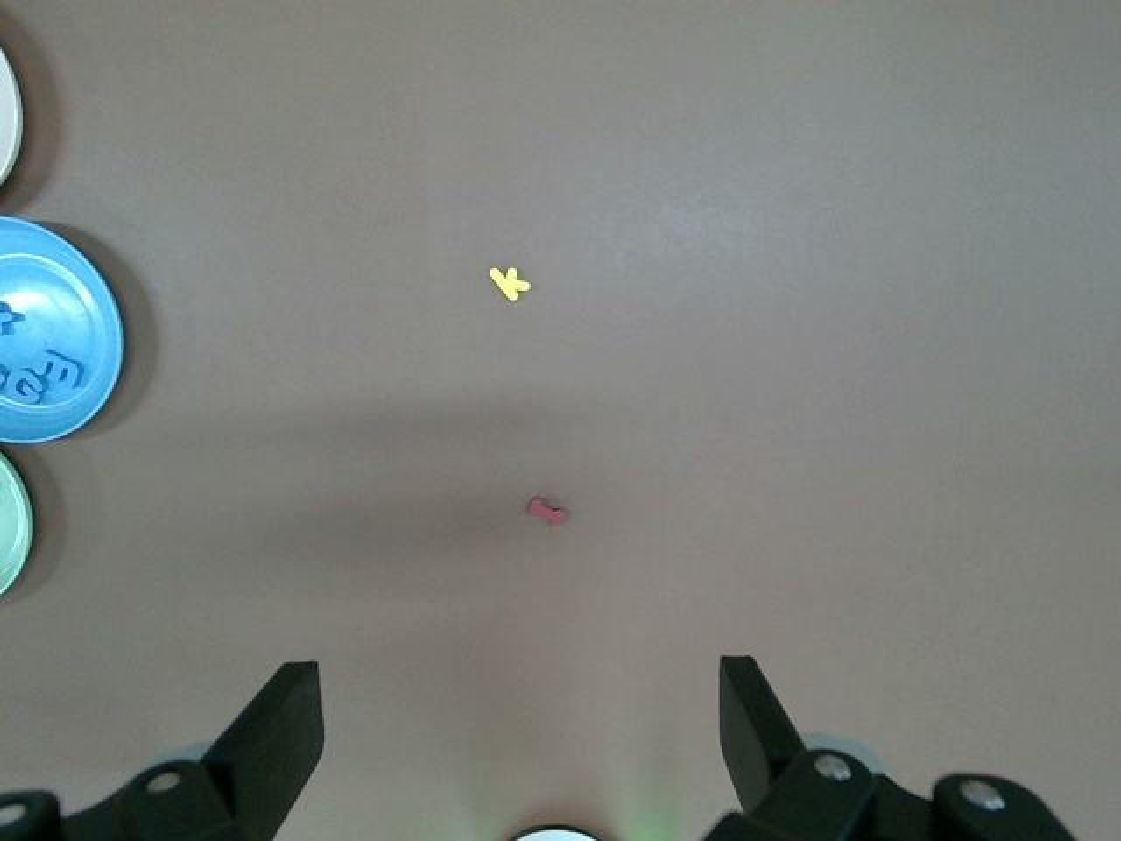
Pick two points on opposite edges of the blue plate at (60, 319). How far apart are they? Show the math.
Physical size: about 17.6 cm
Edges: (61, 237), (61, 437)
Size in the image = 437 - 237 = 200 px
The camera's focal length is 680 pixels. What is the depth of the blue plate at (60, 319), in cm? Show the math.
Depth = focal length * physical size / size in the image = 680 * 17.6 / 200 = 59.8 cm
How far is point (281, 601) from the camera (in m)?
0.658
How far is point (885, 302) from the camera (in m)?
0.598
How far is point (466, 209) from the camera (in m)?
0.589
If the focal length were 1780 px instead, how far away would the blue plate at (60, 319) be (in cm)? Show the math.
Depth = focal length * physical size / size in the image = 1780 * 17.6 / 200 = 156.6 cm
